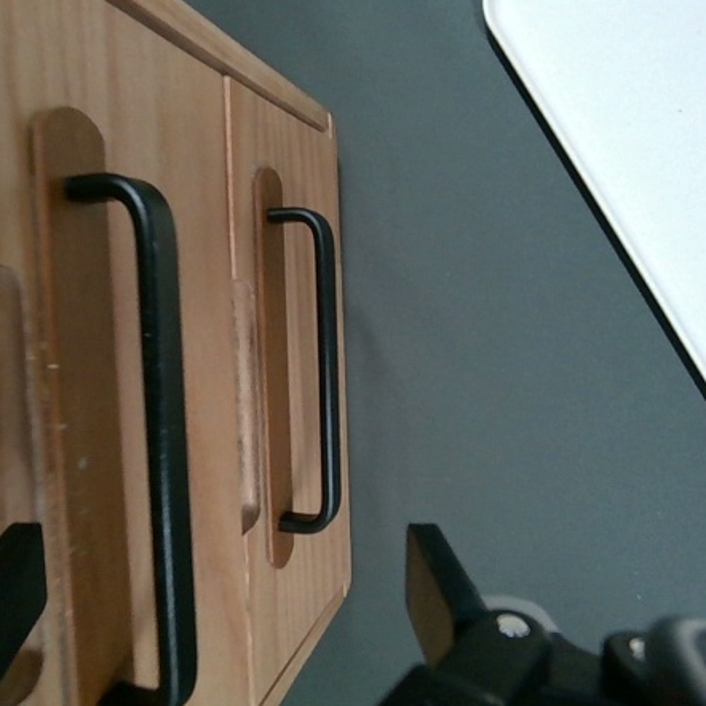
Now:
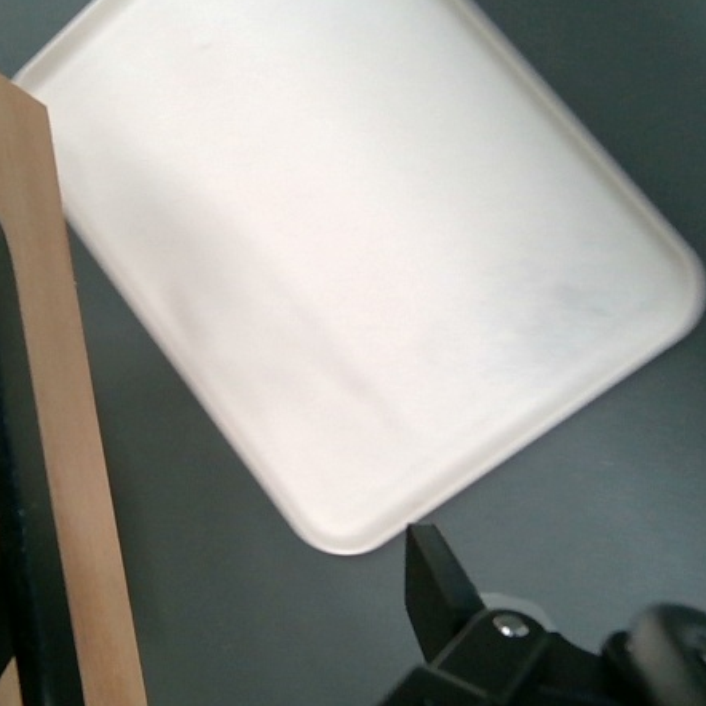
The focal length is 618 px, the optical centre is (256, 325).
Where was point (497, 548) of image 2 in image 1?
out of view
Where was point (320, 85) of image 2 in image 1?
out of view
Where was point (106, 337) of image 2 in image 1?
[562, 256]
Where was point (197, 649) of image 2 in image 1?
[607, 595]
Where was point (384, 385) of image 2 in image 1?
out of view
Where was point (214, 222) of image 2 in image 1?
out of view
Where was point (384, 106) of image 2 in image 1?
out of view
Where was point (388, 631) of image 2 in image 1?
out of view
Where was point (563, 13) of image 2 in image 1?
out of view
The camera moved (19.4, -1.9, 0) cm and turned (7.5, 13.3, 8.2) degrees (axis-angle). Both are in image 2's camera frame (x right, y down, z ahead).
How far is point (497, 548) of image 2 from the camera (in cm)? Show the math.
Match in image 1: out of view, so can't triangulate
Depth: about 36.4 cm
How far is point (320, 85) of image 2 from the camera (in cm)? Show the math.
Match in image 1: out of view, so can't triangulate
Depth: about 38.4 cm
